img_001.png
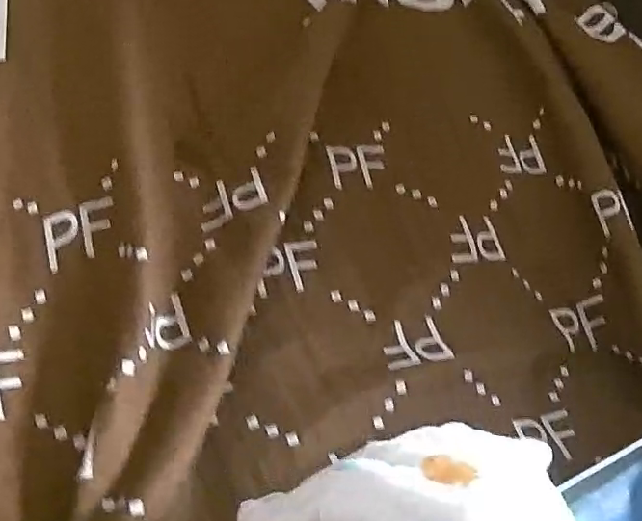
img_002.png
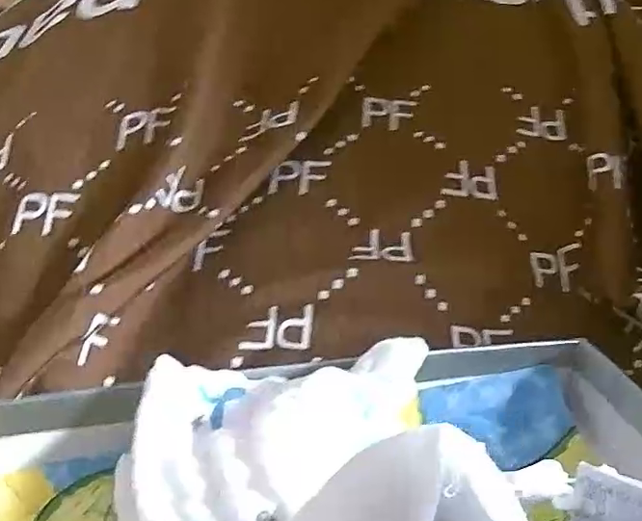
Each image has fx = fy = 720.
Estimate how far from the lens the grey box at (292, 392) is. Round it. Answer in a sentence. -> From where the picture was taken, the grey box at (292, 392) is about 25 cm away.
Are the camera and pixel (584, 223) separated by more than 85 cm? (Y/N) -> N
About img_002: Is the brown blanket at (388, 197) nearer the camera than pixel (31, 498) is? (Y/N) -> N
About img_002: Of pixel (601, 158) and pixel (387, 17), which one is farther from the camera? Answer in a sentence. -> Comparing pixel (601, 158) and pixel (387, 17), the more distant object is pixel (387, 17).
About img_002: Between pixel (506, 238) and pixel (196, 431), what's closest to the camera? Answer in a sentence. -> Of pixel (506, 238) and pixel (196, 431), the lower depth value goes to pixel (196, 431).
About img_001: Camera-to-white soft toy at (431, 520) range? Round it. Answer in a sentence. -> From the look of it, the white soft toy at (431, 520) is 12 cm from the camera.
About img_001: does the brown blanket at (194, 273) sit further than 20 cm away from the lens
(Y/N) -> Y
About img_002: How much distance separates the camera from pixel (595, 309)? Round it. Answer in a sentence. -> The camera sees pixel (595, 309) at a depth of 36 cm.
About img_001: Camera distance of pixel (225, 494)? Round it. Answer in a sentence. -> The z-distance from the camera to pixel (225, 494) is 25 cm.
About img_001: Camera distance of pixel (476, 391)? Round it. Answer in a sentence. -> Pixel (476, 391) appears at a camera distance of 31 cm.
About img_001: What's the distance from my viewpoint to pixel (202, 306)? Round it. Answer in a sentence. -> Relative to the camera, pixel (202, 306) sits at a depth of 29 cm.
